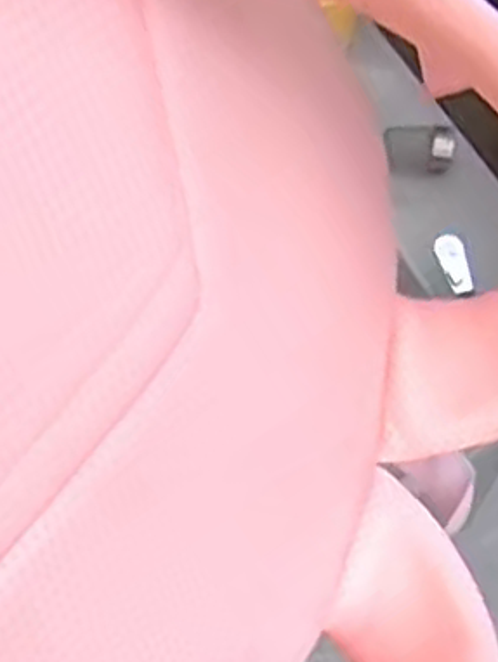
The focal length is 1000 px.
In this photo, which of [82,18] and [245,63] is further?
[245,63]

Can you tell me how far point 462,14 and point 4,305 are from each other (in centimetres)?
14.3

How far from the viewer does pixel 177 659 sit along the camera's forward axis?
29.6cm

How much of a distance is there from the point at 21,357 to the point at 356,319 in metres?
0.153

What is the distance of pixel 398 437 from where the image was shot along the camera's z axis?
387 mm

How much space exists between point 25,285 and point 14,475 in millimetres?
48

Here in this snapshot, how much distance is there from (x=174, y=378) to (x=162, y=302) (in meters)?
0.023

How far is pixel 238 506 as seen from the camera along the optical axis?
1.067 ft

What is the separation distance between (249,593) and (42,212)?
0.147 meters

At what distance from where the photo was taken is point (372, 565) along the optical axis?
0.380 m

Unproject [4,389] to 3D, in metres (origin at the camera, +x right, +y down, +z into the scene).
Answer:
(-0.061, 0.015, 0.250)

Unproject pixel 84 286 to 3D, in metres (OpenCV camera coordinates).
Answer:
(-0.044, -0.011, 0.266)

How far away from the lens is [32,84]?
0.258 meters

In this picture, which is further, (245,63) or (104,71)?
(245,63)

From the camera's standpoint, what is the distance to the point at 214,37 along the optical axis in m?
0.297

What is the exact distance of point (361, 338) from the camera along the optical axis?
1.229 ft

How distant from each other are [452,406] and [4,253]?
0.652 ft

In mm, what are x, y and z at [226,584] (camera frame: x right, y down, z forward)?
(-7, 82, 318)

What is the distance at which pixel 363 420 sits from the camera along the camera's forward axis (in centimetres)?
37.8

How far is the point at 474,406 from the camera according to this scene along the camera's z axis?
0.379 m
